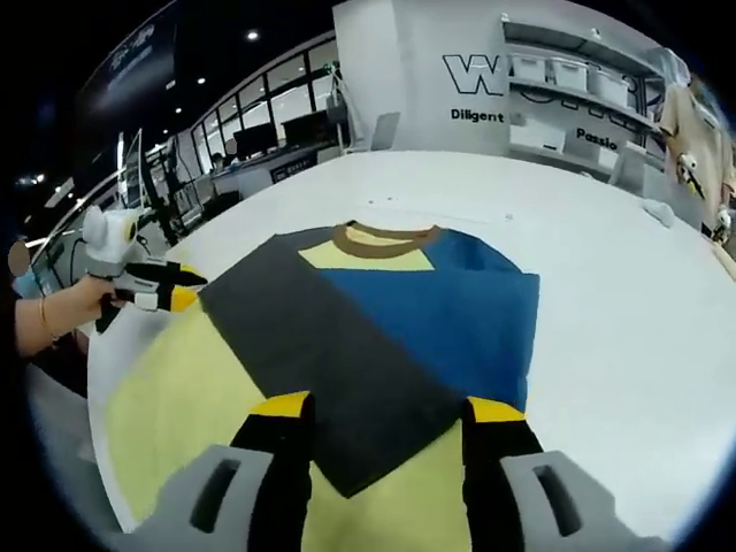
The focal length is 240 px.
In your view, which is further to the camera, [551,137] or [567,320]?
[551,137]

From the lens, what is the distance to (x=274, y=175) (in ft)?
5.997

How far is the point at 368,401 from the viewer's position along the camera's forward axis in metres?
0.136

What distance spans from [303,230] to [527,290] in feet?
0.997

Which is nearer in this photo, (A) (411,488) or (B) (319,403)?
(A) (411,488)

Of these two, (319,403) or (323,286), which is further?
(323,286)

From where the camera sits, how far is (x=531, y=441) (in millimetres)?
61

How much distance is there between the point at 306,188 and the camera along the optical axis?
1.885 ft

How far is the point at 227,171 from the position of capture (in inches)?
77.39

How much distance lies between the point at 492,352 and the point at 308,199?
47.0 centimetres

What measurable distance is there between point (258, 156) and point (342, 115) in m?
1.032

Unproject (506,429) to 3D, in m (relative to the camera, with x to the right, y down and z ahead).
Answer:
(0.048, 0.054, 0.072)

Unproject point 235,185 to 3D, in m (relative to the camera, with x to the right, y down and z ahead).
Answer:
(-1.459, -1.024, 1.955)

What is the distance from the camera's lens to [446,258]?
0.233m

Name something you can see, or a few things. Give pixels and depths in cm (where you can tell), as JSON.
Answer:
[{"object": "template", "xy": [185, 403]}, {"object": "garment", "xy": [378, 311], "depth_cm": 19.4}]

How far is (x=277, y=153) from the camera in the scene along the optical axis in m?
2.028

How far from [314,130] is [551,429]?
3.520 meters

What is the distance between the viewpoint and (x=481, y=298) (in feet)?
0.605
